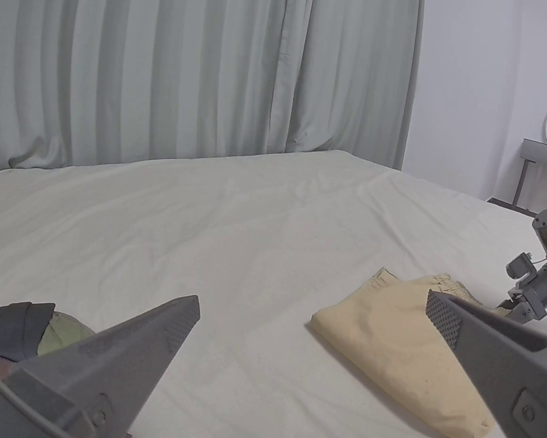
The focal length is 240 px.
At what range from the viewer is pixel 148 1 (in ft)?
2.33

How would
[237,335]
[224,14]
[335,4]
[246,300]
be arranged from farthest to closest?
[335,4] > [224,14] > [246,300] > [237,335]

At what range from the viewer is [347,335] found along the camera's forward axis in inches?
11.67

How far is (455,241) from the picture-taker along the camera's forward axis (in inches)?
21.30

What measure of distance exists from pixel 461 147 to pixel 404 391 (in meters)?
2.18

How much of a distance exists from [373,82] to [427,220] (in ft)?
4.33

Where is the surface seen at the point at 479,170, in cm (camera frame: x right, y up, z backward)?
(173.7, 35.8, -159.9)

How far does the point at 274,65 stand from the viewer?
1.14 m

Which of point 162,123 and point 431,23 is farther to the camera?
point 431,23

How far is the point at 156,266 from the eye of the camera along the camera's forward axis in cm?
42.6

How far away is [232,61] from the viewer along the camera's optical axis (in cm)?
103.0

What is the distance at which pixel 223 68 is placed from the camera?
3.317 feet

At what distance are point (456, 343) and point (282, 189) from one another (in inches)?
30.87

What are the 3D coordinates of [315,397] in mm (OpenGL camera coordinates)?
(42, -208, -251)

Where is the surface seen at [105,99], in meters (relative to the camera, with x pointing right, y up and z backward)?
(-0.720, 0.462, -0.842)

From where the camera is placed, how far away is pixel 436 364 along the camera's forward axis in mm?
230

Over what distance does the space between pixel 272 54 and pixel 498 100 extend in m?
1.85

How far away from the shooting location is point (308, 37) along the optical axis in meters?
1.14

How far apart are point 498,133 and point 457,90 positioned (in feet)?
1.70

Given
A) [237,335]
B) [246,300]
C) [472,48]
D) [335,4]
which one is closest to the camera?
[237,335]

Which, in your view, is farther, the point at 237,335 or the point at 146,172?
the point at 146,172

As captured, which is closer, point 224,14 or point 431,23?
point 224,14

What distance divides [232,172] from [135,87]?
56.5 centimetres
